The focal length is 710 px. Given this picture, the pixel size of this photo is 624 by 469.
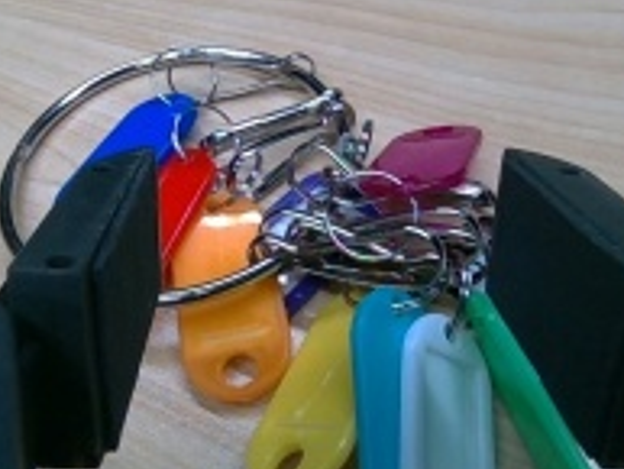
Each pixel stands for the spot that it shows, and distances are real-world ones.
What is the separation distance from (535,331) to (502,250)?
0.012 metres

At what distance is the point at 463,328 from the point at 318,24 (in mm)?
113

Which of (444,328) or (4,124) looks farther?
(4,124)

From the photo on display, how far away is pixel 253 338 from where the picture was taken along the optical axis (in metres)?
0.138

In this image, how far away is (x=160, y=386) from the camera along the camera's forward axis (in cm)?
13.9

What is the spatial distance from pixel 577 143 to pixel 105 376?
0.139m

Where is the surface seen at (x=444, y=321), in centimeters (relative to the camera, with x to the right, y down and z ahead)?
(2.4, 1.5, 12.9)

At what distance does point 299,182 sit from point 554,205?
3.22 inches

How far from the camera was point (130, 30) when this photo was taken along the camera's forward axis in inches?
8.13

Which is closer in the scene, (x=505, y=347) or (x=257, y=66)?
(x=505, y=347)

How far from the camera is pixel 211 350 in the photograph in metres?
0.137

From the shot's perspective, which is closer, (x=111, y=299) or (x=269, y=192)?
(x=111, y=299)

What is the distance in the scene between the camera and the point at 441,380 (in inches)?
4.83

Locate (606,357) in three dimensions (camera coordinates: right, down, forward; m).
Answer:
(0.031, 0.013, 0.077)

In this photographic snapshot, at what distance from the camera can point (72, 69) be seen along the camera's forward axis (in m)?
0.196

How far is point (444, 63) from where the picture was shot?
195 mm

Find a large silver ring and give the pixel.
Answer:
(224, 286)

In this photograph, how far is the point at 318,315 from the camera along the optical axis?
143 mm
